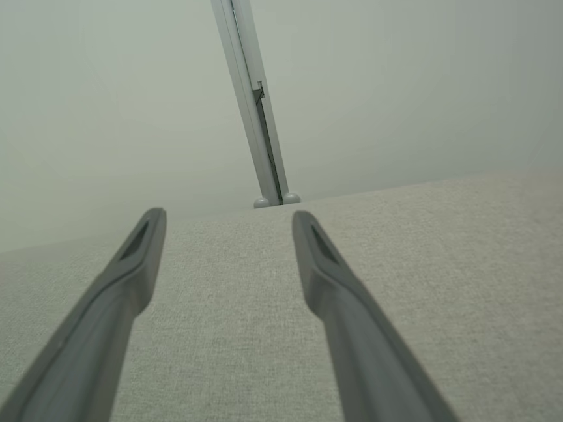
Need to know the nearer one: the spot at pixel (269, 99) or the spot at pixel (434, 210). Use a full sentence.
Of the spot at pixel (269, 99) and the spot at pixel (434, 210), the shallower in depth is the spot at pixel (434, 210).

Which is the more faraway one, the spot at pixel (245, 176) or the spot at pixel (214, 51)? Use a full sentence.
Of the two, the spot at pixel (245, 176) and the spot at pixel (214, 51), the farther is the spot at pixel (245, 176).

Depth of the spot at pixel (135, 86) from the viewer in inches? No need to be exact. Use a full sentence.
The spot at pixel (135, 86) appears at a camera distance of 25 inches.

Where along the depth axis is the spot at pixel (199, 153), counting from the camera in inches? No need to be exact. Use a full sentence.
Judging by eye, the spot at pixel (199, 153) is 27 inches from the camera.

